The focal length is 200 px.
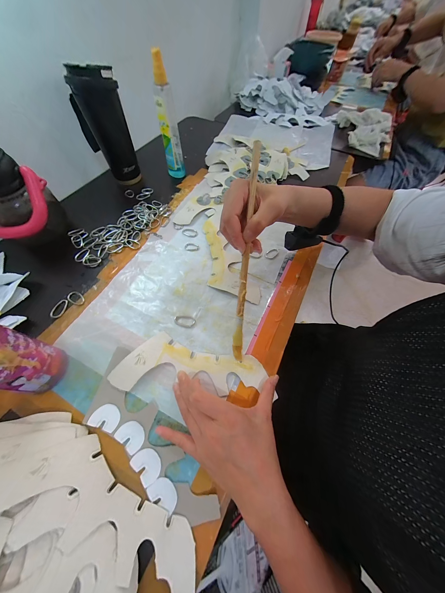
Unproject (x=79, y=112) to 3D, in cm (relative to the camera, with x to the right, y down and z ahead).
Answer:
(-29.4, -37.7, 40.6)

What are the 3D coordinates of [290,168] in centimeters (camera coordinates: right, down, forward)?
(18.8, -35.2, 54.3)

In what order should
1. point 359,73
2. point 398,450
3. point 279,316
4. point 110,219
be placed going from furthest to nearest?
point 359,73 > point 110,219 > point 279,316 > point 398,450

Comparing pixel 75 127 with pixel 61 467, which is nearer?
pixel 61 467

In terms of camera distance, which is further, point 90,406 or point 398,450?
point 90,406

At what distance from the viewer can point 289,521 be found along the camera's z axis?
0.196 meters

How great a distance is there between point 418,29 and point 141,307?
1997 mm

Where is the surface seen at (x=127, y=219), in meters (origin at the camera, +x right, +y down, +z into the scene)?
(-0.211, -0.171, 0.443)

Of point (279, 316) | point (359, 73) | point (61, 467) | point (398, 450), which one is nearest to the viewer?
point (398, 450)

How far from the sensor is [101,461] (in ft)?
0.765

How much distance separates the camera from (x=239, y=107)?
0.781 metres

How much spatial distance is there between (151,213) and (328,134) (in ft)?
2.242

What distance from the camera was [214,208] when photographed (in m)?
0.456

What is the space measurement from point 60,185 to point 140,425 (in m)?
0.555

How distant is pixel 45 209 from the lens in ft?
1.175

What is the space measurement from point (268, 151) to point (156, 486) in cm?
76.1

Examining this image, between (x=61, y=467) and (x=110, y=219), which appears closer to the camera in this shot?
(x=61, y=467)

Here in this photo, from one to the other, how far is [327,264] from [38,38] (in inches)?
59.16

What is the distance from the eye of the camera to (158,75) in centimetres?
38.6

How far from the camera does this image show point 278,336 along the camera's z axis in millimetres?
318

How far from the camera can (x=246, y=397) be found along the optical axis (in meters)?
0.274

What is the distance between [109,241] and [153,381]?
0.299 meters

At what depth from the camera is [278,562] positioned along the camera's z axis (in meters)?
0.188
